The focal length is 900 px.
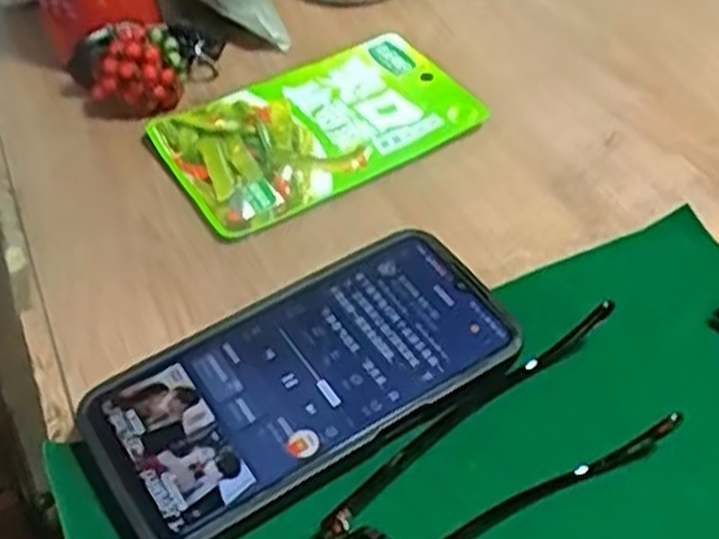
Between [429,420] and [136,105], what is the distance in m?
0.244

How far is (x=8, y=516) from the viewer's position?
0.777 metres

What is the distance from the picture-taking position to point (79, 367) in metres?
0.392

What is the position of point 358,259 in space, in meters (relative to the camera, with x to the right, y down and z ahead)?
(-0.001, -0.004, 0.394)

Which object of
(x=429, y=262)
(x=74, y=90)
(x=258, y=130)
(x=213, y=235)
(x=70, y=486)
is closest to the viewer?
(x=70, y=486)

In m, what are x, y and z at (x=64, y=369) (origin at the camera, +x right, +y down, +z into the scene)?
(-0.127, 0.043, 0.390)

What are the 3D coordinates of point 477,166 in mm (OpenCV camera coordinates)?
(60, -52, 460)

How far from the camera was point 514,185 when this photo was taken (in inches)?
17.74

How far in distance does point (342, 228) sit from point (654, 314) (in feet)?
0.482

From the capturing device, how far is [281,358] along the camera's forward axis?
355 millimetres

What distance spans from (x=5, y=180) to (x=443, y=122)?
23.3 centimetres

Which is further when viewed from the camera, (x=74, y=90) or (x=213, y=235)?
(x=74, y=90)

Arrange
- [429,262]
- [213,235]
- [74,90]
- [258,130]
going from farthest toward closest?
[74,90]
[258,130]
[213,235]
[429,262]

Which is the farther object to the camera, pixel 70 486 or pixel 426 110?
pixel 426 110

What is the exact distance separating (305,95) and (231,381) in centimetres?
20.4

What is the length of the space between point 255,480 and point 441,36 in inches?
12.66

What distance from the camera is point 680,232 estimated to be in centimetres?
41.3

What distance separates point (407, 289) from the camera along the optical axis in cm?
38.0

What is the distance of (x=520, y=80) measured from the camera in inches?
20.10

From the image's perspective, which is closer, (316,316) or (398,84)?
(316,316)

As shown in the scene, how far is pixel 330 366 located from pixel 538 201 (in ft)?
0.491

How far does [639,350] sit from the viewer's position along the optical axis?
0.369m

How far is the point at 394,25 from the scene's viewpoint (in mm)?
555
